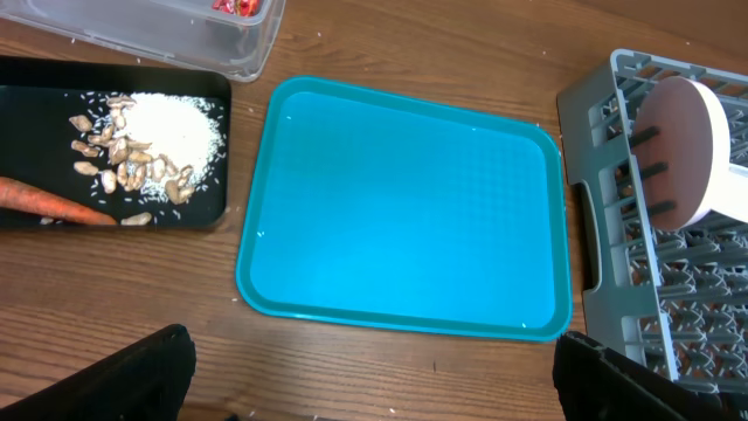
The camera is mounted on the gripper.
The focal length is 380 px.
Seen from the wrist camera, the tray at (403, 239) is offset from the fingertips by 0.035 m right.
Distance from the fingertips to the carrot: 0.441 m.
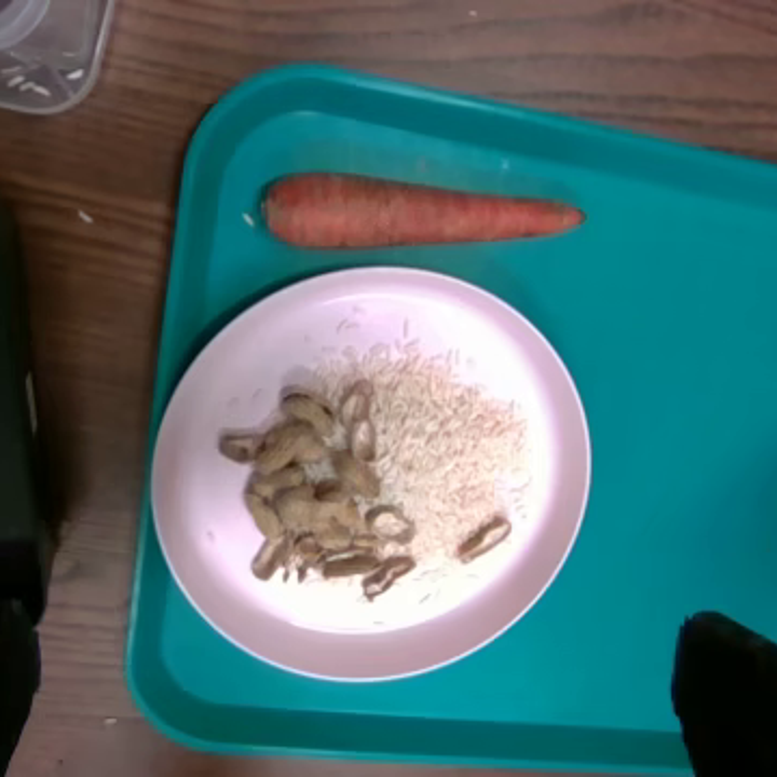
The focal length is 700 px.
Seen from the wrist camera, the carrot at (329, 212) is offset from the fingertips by 0.011 m left.
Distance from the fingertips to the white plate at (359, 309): 0.203 m.
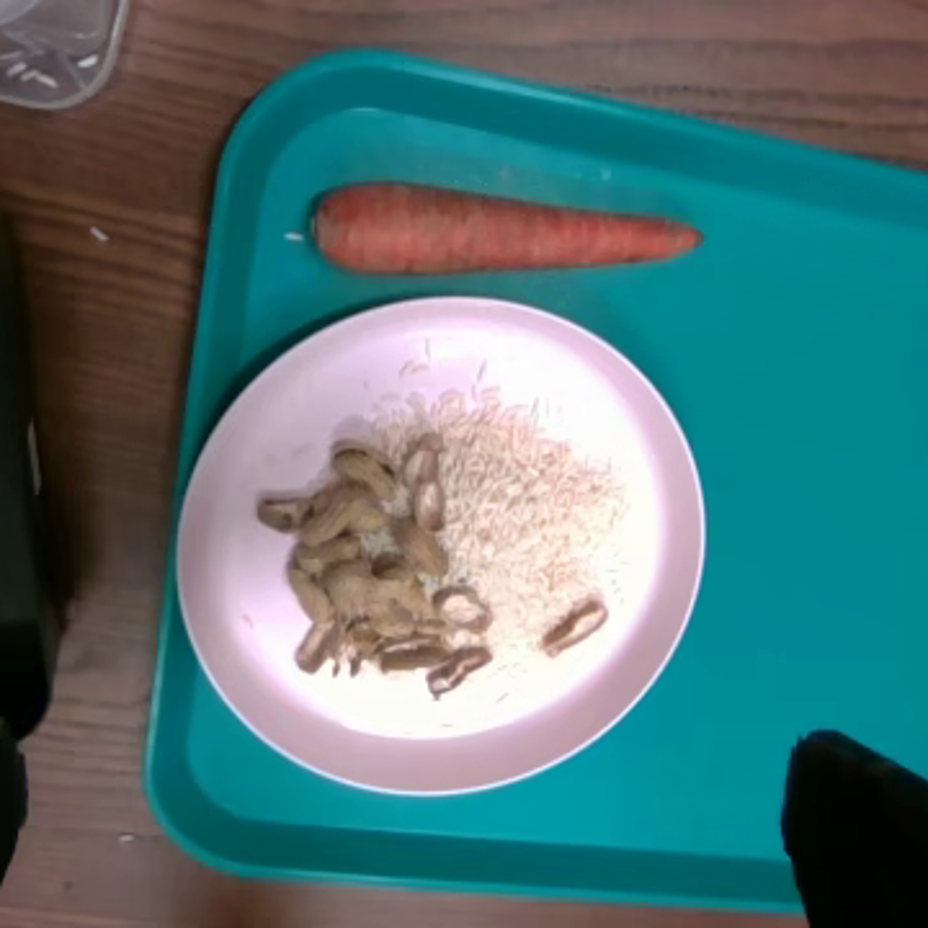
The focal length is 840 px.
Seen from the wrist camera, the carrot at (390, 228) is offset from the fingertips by 0.005 m left.
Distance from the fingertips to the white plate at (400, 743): 0.241 m.
